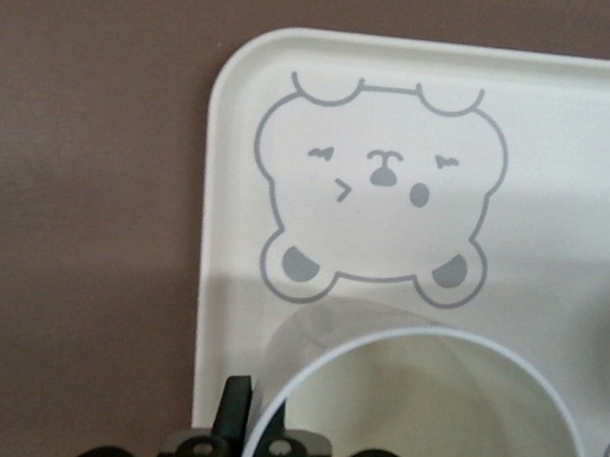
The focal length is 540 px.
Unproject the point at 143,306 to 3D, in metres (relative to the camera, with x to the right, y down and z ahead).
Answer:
(-0.063, 0.031, 0.208)

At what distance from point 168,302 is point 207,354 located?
0.084ft

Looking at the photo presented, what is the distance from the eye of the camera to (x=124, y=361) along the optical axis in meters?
0.208

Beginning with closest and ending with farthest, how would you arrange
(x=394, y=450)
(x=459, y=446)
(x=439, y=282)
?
(x=459, y=446)
(x=394, y=450)
(x=439, y=282)

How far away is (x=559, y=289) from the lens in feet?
0.753

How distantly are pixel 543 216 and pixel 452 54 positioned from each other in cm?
7.8

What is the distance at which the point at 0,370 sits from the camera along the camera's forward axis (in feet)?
0.662

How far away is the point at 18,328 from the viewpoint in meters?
0.202

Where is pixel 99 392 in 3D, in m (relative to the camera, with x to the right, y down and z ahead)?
(-0.081, 0.065, 0.208)

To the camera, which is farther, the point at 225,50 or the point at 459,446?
the point at 225,50

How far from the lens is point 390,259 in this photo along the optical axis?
218 millimetres

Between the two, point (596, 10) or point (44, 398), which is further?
point (596, 10)

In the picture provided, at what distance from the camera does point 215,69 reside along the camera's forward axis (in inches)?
8.10

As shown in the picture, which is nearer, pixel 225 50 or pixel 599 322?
pixel 225 50

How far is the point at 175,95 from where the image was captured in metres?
0.204

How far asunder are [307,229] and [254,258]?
2.4 cm

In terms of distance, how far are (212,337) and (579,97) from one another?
0.590 ft

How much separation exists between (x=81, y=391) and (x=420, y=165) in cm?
16.2

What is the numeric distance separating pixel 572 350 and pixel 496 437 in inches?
3.57

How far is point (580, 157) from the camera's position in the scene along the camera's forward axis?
226 millimetres

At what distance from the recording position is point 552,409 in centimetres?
14.3

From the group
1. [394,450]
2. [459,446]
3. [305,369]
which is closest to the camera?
[305,369]

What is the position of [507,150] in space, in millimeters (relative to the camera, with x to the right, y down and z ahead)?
(83, -32, 222)
